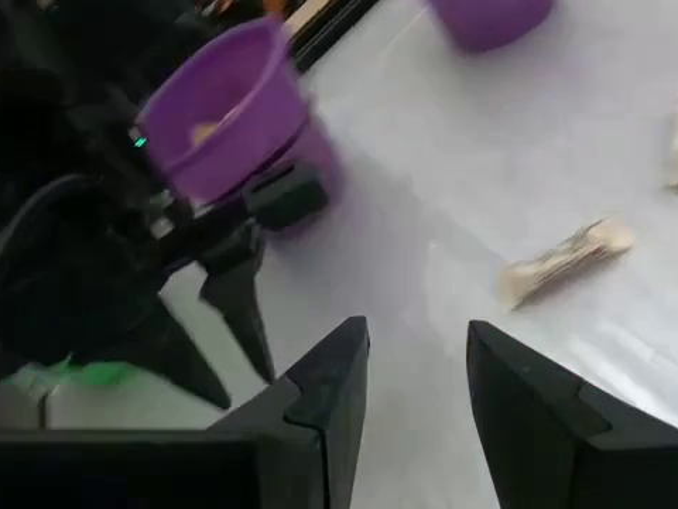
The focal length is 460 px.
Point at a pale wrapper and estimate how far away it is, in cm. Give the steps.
Position in the image: (603, 239)
Endpoints: (502, 292), (626, 228)
Apparent size = sqrt((626 - 502)**2 + (292 - 228)**2) = 140 px
Real size ~ 8.3 cm
Distance = focal length * real size / apparent size = 460 * 8.3 / 140 = 27.3 cm
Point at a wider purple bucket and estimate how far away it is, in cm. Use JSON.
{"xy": [232, 89], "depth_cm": 43.4}
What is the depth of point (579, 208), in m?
0.297
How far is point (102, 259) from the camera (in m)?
0.171
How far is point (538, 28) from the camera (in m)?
0.412
